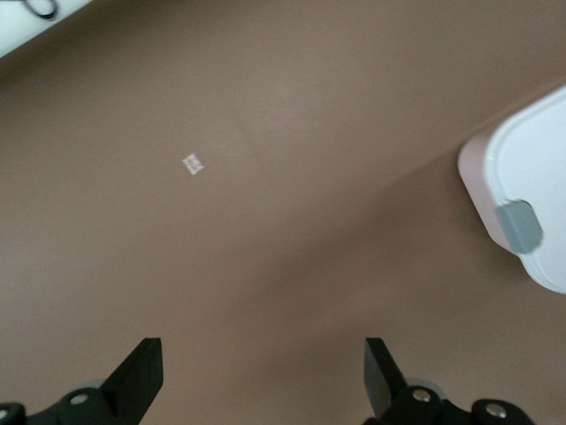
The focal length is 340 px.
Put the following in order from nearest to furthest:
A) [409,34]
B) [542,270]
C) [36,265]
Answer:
[542,270] < [409,34] < [36,265]

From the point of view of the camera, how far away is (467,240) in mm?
580

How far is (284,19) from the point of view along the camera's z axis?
53.2 centimetres

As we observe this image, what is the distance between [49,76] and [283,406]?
0.700 m

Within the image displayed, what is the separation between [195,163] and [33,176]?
0.910 ft

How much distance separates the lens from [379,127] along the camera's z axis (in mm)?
558

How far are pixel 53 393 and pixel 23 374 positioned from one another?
66 millimetres

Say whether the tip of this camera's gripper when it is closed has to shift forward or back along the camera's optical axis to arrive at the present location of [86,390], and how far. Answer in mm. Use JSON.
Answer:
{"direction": "back", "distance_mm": 54}

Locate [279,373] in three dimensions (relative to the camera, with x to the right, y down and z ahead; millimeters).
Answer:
(-12, 289, 631)

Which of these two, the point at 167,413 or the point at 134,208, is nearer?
the point at 134,208

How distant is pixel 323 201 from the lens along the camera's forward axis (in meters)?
0.577

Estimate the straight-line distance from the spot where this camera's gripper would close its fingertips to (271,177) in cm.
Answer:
42.7

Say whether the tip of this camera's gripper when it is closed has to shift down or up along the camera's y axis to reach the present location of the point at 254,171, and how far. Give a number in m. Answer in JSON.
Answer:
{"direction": "up", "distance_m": 0.137}

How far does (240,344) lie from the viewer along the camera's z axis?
621 millimetres

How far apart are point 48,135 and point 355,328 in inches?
24.39

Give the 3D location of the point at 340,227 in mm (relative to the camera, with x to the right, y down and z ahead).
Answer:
(94, 18, 584)

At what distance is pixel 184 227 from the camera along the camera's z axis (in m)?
0.585

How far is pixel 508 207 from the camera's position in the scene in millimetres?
408

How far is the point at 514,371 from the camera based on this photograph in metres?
0.618

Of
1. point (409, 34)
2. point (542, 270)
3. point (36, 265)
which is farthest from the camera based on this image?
point (36, 265)

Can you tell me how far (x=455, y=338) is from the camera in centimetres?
61.1

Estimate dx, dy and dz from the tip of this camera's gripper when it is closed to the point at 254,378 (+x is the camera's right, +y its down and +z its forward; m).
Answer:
(-0.048, 0.238, 0.469)

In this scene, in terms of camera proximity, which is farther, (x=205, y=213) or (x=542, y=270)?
(x=205, y=213)

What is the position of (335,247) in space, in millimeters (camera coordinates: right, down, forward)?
(86, 53, 590)

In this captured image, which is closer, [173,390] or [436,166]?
[436,166]

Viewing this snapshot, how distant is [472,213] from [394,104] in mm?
224

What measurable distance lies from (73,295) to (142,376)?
58.6 centimetres
